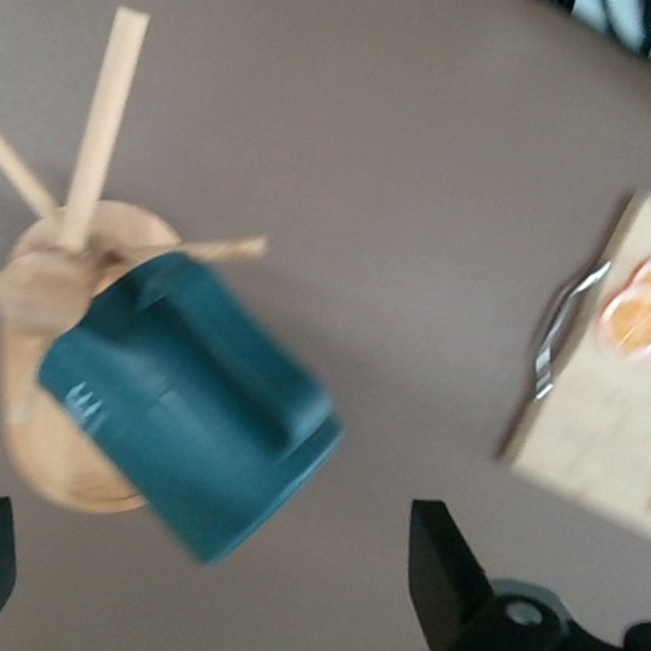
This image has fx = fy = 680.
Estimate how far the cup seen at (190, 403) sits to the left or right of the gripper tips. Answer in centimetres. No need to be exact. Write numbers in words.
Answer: left one centimetre
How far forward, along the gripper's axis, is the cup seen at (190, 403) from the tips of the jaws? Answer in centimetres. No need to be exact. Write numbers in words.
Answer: seven centimetres
